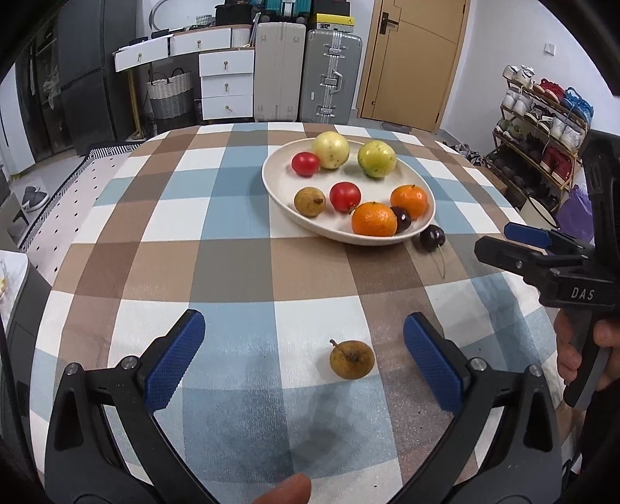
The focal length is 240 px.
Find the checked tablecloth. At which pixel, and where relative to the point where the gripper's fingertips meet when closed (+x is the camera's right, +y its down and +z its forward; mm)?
(233, 268), offset (-65, -12, 85)

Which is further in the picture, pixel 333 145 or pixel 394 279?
pixel 333 145

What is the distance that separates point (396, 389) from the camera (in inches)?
5.90

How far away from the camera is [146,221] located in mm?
243

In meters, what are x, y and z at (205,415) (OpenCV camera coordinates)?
(-0.069, 0.121, 0.125)

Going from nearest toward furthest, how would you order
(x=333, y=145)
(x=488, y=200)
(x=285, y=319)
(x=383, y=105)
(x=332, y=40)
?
(x=285, y=319) → (x=333, y=145) → (x=488, y=200) → (x=332, y=40) → (x=383, y=105)

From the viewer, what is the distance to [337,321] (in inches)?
7.47

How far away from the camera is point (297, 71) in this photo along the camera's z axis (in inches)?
60.76

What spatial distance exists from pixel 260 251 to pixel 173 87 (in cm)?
200.9

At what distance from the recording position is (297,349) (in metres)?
0.170

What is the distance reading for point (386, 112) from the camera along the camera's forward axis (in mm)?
2245

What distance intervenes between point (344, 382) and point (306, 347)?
1.58 inches

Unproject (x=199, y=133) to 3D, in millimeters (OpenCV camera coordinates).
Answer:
(-213, -227, 421)

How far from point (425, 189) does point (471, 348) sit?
0.216 m

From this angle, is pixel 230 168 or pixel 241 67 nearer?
pixel 230 168

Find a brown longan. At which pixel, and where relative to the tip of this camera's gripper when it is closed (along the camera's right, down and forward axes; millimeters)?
[352,359], offset (32, 41, 11)

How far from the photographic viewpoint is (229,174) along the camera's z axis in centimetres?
32.0

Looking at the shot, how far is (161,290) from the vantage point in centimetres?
18.8

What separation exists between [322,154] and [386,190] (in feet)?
0.343
